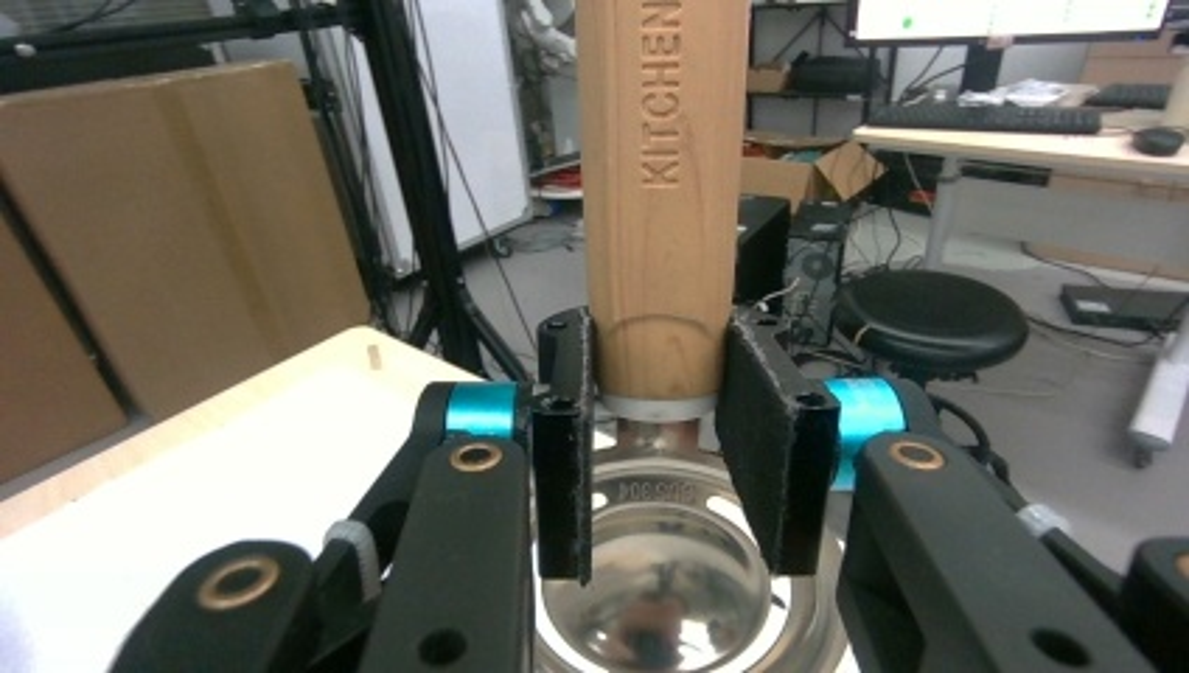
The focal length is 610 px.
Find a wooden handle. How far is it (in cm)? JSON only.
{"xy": [663, 49], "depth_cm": 8.7}
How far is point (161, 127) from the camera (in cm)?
157.2
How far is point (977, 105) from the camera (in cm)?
137.6
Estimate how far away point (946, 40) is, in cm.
138.3
